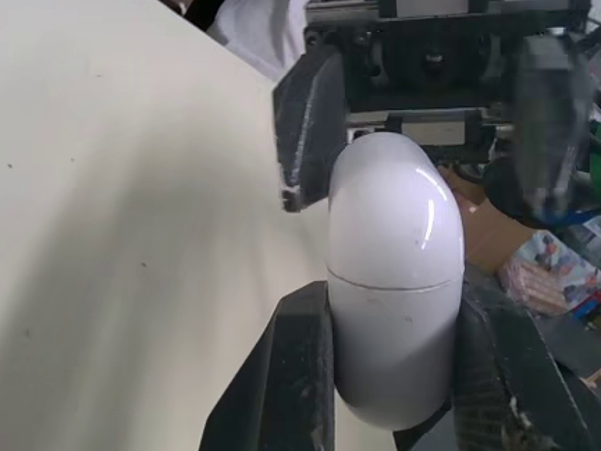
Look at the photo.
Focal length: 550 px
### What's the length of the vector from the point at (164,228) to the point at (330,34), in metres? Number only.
0.153

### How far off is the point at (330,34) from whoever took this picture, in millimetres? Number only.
151

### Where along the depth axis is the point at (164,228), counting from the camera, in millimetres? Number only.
275

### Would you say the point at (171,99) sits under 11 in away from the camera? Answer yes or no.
no

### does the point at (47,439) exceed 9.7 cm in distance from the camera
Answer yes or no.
yes

